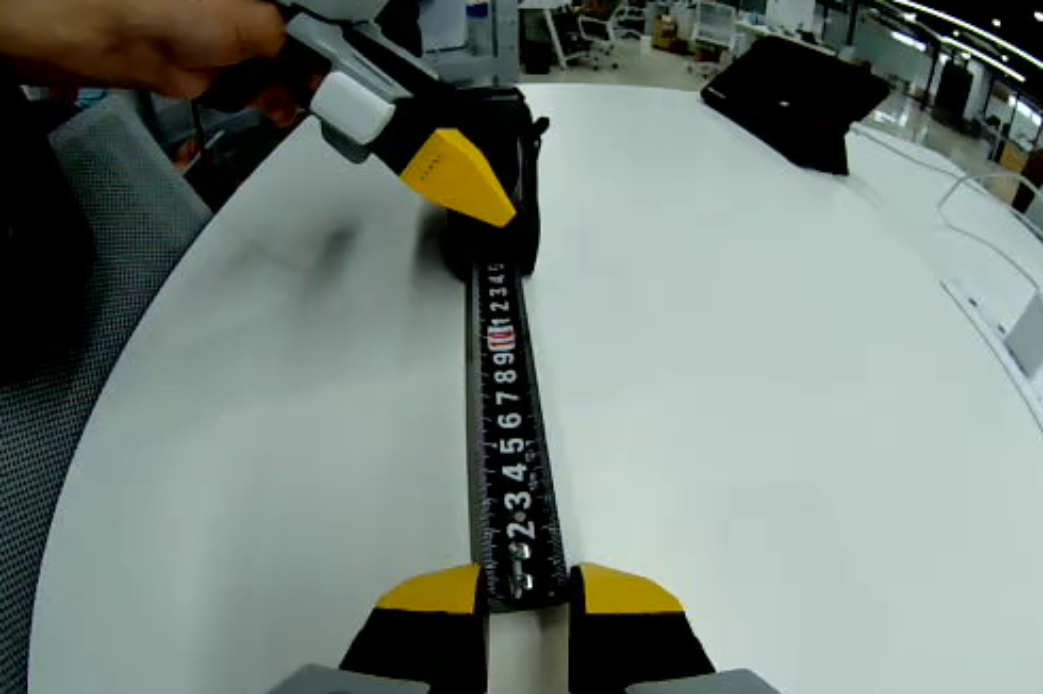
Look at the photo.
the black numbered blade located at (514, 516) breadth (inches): 0.9
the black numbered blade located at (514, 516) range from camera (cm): 12.1
